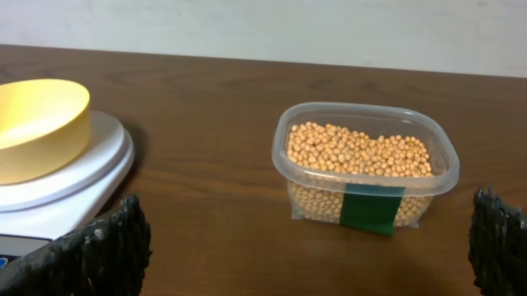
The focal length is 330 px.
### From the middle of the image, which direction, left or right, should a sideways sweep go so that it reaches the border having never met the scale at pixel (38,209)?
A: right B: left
A

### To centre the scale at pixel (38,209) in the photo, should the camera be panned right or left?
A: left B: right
A

